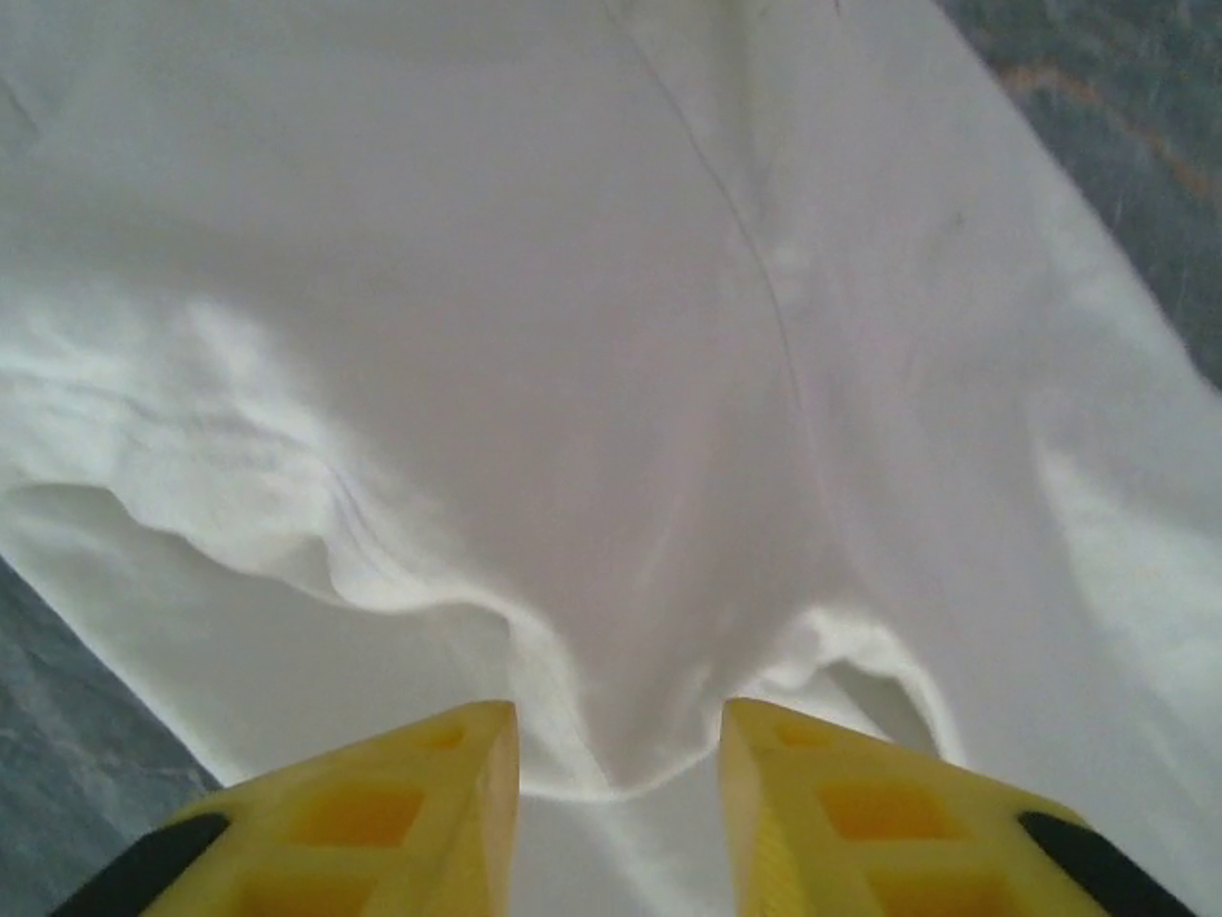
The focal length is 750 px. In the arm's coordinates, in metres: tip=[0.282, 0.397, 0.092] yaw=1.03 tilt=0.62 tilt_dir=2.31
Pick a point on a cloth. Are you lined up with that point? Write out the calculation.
Cloth: pixel (631, 383)
Where the gripper would land if lowered vertically: (554, 659)
Error right in the image ≈ 0.018 m
Error up in the image ≈ 0.062 m
Image right, in the arm's axes = (cos(yaw), sin(yaw)) = (cos(1.03), sin(1.03)) = (0.515, 0.857)
Image up, in the arm's axes = (-sin(yaw), cos(yaw)) = (-0.857, 0.515)
Move = error right * image right + error up * image up = 0.018 * (0.515, 0.857) + 0.062 * (-0.857, 0.515) = (-0.044, 0.047) m
Goal = tip + move = (0.282, 0.397) + (-0.044, 0.047) = (0.238, 0.444) m
Distance to move = sqrt((-0.044)^2 + 0.047^2) = 0.064 m
Lined up (within 0.02 m)? 0.064 >= 0.02, so no
